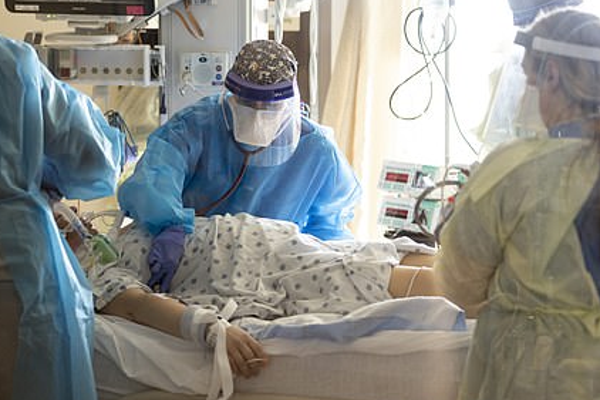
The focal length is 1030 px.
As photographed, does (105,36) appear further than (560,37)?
Yes

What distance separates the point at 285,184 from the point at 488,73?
958 millimetres

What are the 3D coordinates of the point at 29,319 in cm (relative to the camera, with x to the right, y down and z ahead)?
(-47, 21, 177)

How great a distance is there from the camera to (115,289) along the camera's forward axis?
204cm

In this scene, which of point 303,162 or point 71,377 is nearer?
point 71,377

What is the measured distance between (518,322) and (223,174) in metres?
1.02

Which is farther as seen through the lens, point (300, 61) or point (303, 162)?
point (300, 61)

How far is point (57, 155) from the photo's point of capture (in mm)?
1860

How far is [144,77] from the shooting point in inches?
98.0

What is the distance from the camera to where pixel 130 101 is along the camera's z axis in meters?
2.53

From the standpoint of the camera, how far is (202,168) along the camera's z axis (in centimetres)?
240

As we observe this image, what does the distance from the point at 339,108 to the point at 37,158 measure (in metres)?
1.25

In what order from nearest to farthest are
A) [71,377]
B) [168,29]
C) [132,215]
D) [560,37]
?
[560,37], [71,377], [132,215], [168,29]

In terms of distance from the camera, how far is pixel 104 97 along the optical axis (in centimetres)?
242

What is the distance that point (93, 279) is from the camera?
2.04 m

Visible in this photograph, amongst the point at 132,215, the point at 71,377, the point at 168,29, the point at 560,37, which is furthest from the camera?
the point at 168,29

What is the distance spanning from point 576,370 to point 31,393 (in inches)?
35.3

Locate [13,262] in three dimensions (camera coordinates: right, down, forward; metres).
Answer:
(-0.49, 0.11, 1.76)

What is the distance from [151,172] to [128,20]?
448mm

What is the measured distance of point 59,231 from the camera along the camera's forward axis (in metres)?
1.86

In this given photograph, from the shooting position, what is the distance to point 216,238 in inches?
87.0

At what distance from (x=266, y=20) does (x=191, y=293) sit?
101 centimetres

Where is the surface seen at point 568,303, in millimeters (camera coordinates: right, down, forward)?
(392, 152, 1532)
